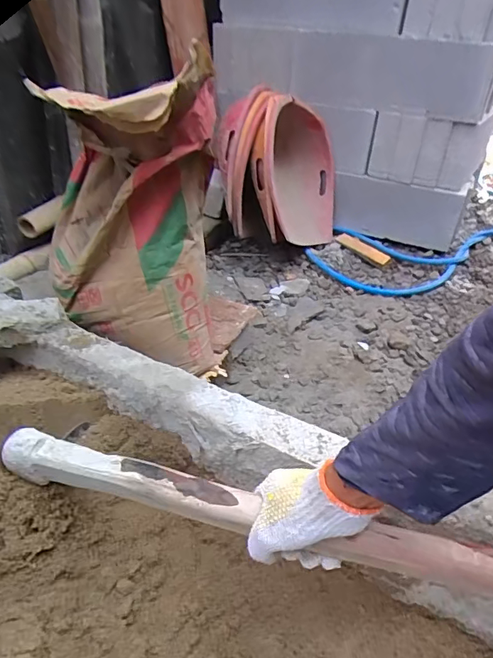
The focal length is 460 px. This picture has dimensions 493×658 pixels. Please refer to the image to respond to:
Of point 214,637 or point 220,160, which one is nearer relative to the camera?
point 214,637

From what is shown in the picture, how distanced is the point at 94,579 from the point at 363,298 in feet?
3.241

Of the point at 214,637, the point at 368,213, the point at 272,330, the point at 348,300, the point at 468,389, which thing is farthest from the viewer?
the point at 368,213

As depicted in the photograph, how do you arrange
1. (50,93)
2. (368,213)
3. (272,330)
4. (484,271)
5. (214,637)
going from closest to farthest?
(214,637) → (50,93) → (272,330) → (484,271) → (368,213)

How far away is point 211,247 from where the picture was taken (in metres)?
1.493

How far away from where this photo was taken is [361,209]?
1.599m

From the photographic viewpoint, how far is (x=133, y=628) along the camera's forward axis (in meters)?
0.534

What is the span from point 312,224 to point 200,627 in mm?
1171

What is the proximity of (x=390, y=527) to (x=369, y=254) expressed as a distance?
119.8 cm

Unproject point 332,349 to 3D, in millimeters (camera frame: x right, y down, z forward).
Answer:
(208, 51, 1118)

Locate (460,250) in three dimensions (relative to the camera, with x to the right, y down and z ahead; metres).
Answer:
(0.698, -0.256, 1.508)

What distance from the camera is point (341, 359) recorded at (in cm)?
108.9

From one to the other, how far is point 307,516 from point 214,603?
0.302m

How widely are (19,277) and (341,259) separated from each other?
94.3cm

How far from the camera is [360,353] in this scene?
3.629ft

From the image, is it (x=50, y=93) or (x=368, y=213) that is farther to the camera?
(x=368, y=213)

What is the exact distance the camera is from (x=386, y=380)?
3.419 ft

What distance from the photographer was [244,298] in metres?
1.271

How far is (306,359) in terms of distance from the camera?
3.563ft

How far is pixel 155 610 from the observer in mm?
566

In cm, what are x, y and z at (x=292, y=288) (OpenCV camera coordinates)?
(12.9, -11.3, 130.8)

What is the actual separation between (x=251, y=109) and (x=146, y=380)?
91.3cm

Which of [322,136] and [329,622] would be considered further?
[322,136]
